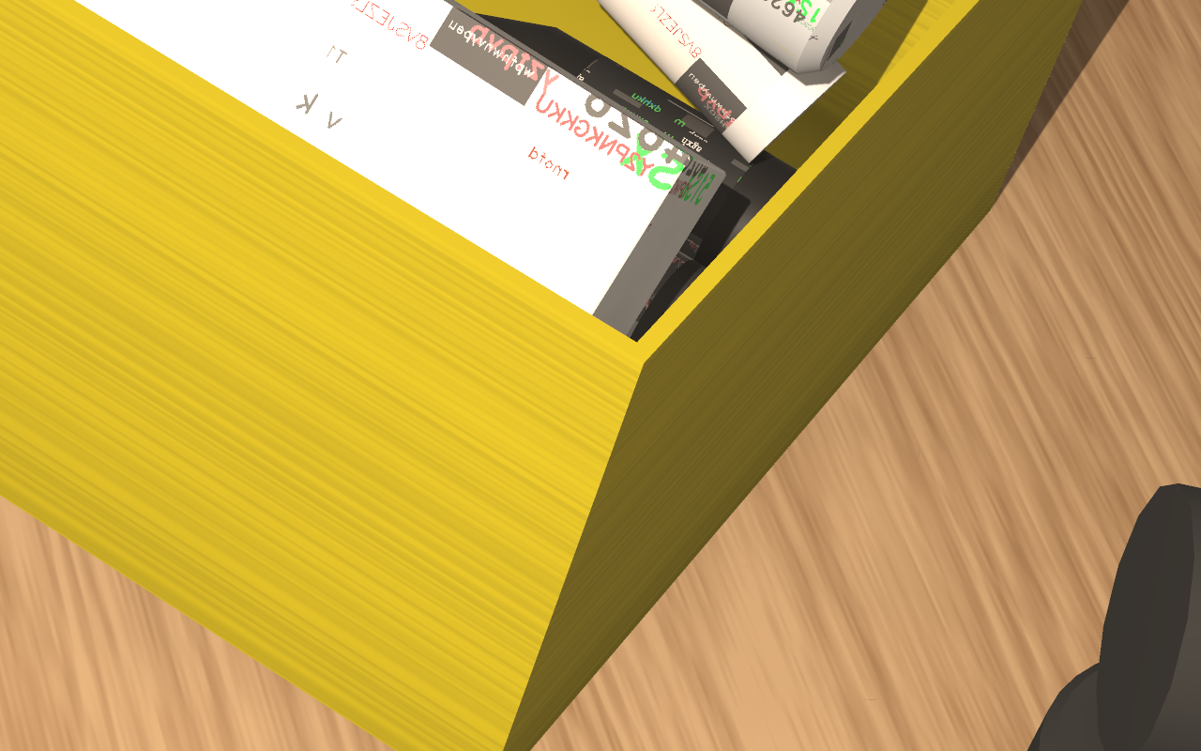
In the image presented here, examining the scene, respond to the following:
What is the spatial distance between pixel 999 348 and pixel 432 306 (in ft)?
1.30

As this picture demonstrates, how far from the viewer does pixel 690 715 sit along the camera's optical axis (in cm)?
135.2

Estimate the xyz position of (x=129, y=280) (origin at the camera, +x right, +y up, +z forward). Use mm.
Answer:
(-152, 31, 1247)

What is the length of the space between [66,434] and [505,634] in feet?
0.57

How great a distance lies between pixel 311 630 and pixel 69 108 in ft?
0.66

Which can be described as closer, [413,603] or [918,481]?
[413,603]

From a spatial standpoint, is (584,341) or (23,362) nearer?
(584,341)

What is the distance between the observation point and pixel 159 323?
1.25 m

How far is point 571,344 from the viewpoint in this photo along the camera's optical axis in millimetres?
1160

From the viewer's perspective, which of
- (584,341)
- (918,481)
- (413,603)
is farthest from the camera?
(918,481)

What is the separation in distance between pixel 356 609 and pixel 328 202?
0.16m

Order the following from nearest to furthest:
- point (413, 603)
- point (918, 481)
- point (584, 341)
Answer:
point (584, 341) < point (413, 603) < point (918, 481)

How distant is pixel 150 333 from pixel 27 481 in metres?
0.10

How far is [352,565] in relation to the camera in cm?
126.8

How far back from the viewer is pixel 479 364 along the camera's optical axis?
1.19 meters

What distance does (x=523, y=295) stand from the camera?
115.9cm

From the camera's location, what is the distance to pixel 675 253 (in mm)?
1342

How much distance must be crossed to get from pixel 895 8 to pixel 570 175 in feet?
0.98

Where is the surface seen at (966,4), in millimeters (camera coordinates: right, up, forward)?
(124, 125, 1304)

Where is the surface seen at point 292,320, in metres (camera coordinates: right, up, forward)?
(-0.097, 0.017, 1.218)

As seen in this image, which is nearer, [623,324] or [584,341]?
[584,341]

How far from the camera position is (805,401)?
4.700 ft

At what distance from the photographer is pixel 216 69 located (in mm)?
1302
